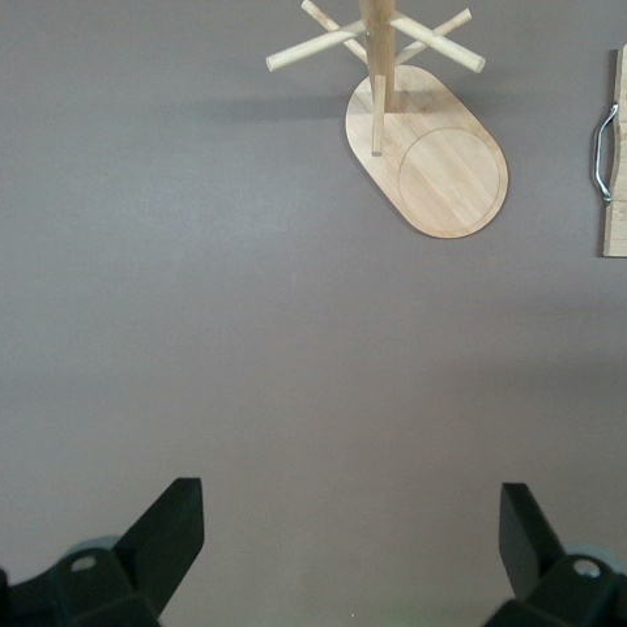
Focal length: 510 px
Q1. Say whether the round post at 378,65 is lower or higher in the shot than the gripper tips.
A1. higher

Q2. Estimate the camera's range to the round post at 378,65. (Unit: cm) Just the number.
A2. 43.9

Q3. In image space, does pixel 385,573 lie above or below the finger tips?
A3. below

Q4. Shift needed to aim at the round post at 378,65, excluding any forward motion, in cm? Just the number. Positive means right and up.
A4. [0.4, 25.8]

